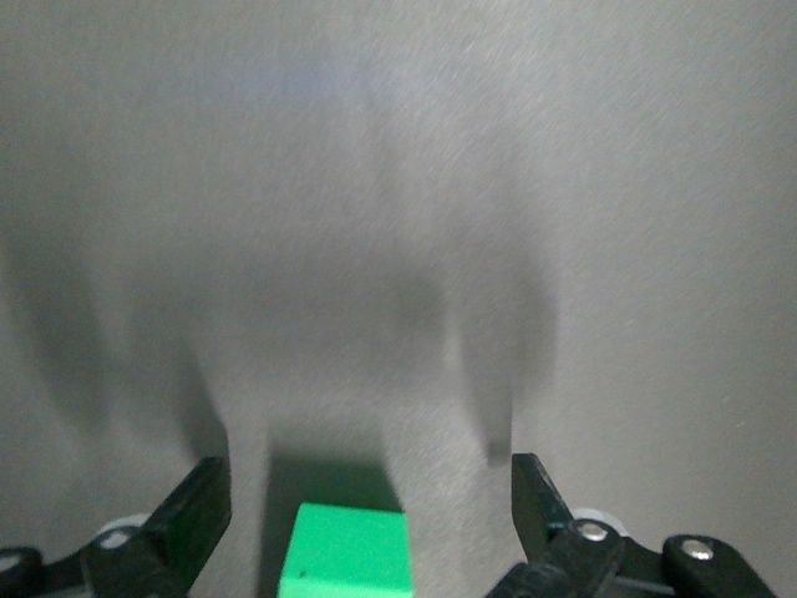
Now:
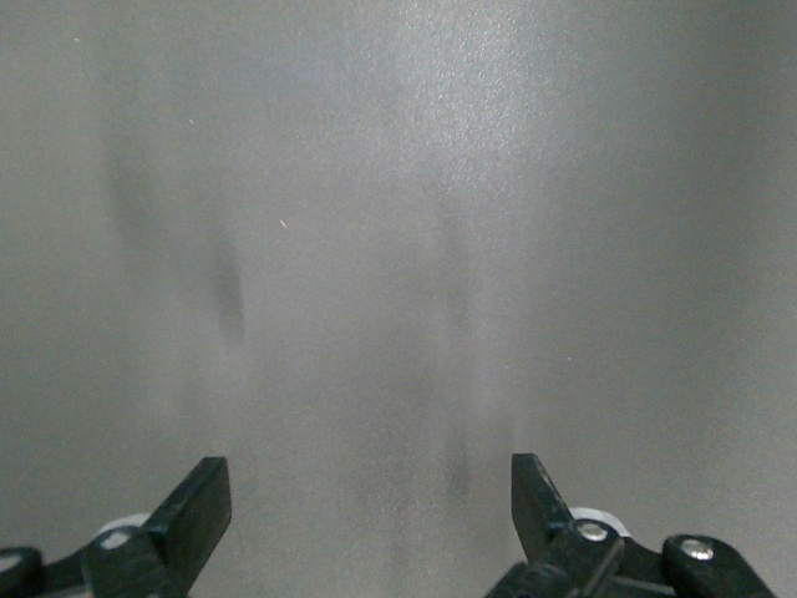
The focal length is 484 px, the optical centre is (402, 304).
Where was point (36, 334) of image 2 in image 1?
out of view
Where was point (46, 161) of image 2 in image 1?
out of view
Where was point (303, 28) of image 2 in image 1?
out of view
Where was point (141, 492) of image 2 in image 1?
[205, 178]
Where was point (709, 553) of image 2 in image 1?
on the gripper
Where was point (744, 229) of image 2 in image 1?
out of view
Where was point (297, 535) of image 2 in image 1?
[446, 253]
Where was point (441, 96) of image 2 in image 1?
out of view
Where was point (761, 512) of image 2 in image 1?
out of view
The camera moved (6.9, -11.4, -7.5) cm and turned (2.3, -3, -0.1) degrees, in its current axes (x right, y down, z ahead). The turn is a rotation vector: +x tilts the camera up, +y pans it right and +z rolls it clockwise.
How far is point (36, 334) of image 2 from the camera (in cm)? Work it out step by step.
In image 1: out of view, so can't triangulate
Depth ≈ 20.2 cm
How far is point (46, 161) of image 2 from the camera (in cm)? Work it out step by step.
In image 1: out of view, so can't triangulate
Depth ≈ 19.2 cm
